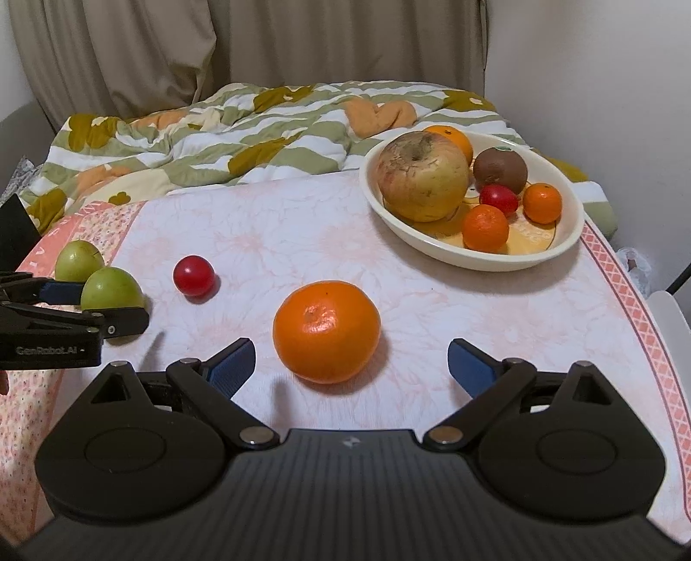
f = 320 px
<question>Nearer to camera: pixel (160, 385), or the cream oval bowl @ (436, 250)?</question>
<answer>pixel (160, 385)</answer>
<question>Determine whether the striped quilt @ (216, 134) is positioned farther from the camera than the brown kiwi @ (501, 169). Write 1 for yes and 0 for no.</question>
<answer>1</answer>
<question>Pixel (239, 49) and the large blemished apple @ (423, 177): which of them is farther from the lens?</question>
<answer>pixel (239, 49)</answer>
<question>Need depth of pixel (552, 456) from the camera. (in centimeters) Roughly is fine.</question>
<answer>4</answer>
